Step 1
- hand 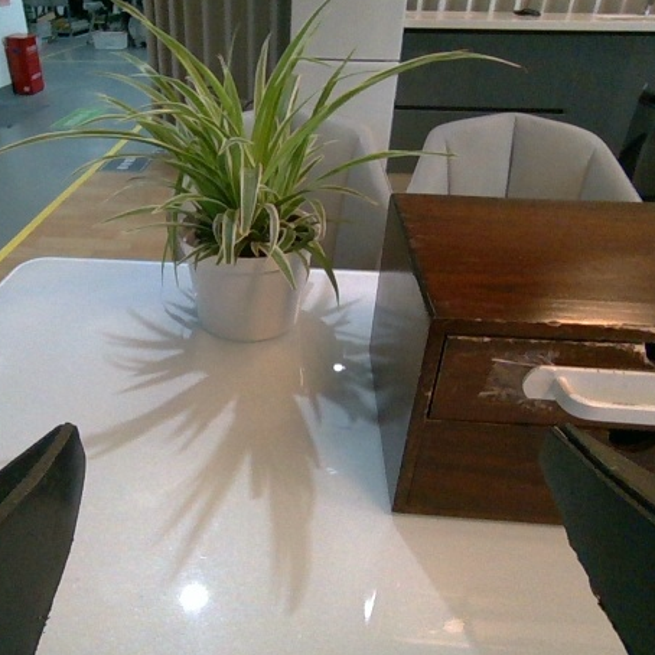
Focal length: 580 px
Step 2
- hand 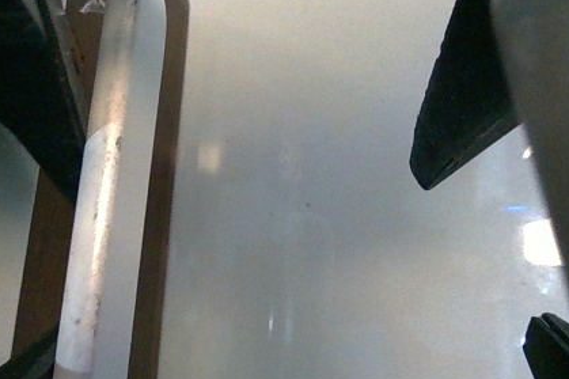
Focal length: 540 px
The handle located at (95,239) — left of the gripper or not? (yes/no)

yes

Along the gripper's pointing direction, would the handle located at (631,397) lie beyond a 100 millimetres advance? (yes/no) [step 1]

yes

